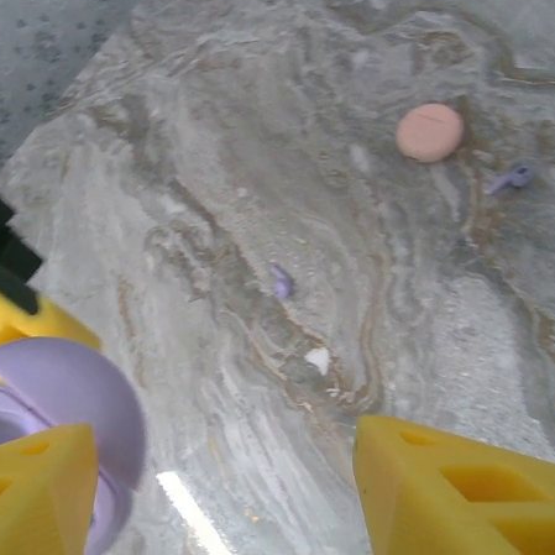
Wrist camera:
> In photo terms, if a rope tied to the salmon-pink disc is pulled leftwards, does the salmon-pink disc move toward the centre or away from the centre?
Toward the centre
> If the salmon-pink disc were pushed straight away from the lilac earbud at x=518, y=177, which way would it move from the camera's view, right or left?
Left
